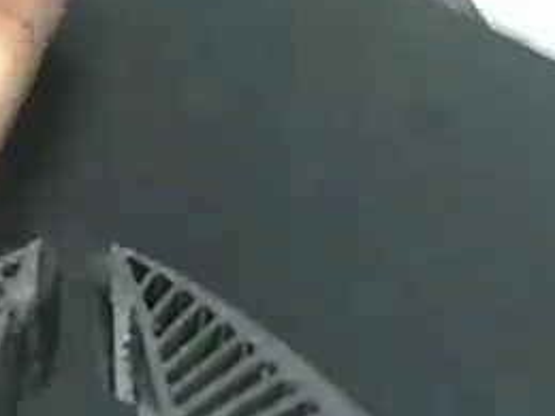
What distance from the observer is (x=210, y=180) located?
0.366 meters

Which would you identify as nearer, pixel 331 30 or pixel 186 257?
pixel 186 257

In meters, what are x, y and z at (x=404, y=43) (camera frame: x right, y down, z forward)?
(0.061, -0.079, 0.473)

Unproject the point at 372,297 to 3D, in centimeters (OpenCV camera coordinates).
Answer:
(3.4, 3.2, 37.3)

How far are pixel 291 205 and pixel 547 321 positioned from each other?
0.373 ft

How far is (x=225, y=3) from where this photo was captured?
42.9 centimetres

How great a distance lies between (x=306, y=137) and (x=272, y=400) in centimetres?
30.5

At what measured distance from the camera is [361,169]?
410 millimetres

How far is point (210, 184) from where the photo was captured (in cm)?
36.5

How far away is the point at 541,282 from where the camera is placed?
422 mm

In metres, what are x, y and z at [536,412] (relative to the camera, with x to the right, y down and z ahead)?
(0.092, 0.073, 0.379)

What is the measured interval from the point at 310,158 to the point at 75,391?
0.148 meters

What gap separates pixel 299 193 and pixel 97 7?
112 millimetres

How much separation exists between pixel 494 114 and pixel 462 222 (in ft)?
0.255

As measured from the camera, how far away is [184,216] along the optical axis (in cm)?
35.1

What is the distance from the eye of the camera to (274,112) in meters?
0.404

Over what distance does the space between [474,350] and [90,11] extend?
198 mm

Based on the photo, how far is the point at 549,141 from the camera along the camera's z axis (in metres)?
0.481

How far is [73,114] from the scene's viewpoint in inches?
13.83
